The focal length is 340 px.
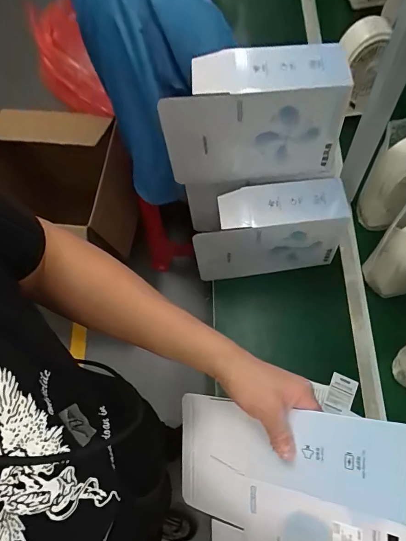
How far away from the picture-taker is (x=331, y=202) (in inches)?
26.53

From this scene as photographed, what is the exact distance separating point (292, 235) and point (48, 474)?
561mm

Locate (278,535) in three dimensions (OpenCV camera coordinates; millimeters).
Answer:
(85, 298, 323)

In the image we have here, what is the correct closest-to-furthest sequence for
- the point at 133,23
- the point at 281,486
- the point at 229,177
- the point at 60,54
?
the point at 281,486
the point at 229,177
the point at 133,23
the point at 60,54

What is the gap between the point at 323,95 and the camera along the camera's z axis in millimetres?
573

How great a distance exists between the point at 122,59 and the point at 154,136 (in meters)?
0.169

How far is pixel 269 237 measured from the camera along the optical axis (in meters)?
0.687

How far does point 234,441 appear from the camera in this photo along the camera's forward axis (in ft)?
1.271

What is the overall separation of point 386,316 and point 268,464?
984mm

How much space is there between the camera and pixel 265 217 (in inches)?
26.53

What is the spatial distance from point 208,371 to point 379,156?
2.120ft

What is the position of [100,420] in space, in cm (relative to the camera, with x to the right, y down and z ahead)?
(-9.9, 15.0, 32.3)

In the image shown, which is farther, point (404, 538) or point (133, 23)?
point (133, 23)

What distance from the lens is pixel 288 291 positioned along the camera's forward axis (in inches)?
29.67

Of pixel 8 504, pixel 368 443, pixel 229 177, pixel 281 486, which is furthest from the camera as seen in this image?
pixel 229 177

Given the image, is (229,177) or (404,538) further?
(229,177)

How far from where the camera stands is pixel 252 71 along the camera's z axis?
59.6cm

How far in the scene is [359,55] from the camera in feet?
2.886

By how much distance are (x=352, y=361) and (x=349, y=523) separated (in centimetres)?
44.0

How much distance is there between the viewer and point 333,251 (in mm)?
753

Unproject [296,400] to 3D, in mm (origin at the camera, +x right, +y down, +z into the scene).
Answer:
(100, 140, 335)

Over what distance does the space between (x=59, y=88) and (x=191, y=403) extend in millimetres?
1504

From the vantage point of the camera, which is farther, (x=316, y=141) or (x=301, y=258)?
(x=301, y=258)
